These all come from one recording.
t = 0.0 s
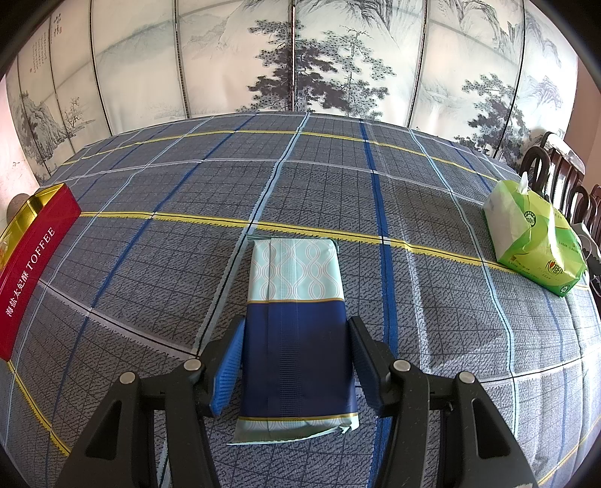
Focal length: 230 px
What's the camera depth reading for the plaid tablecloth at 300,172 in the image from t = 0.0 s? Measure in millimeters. 231
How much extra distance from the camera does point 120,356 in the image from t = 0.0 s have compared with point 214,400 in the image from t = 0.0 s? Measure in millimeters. 42
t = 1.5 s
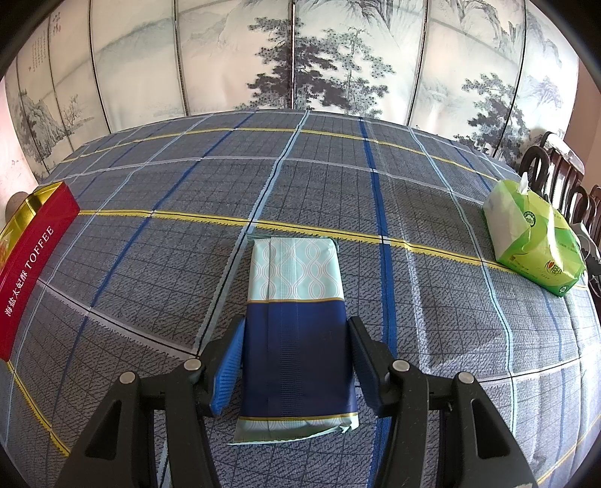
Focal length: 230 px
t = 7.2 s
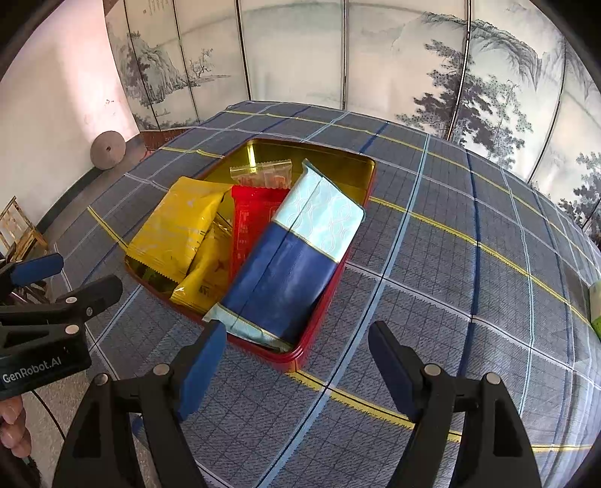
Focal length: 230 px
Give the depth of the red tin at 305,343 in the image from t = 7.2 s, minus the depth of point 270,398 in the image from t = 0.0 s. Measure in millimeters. 41
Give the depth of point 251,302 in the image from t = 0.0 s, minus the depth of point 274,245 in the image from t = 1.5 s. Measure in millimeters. -26
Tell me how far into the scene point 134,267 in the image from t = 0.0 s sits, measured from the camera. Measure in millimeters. 150
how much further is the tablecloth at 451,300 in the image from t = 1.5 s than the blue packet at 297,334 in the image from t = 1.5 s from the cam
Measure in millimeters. 29
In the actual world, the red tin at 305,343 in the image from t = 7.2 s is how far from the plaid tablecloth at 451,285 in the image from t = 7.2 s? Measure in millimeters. 166
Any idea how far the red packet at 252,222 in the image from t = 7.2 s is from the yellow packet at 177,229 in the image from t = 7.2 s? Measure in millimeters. 62
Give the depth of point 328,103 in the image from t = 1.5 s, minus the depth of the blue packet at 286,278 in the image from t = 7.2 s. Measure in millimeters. 602
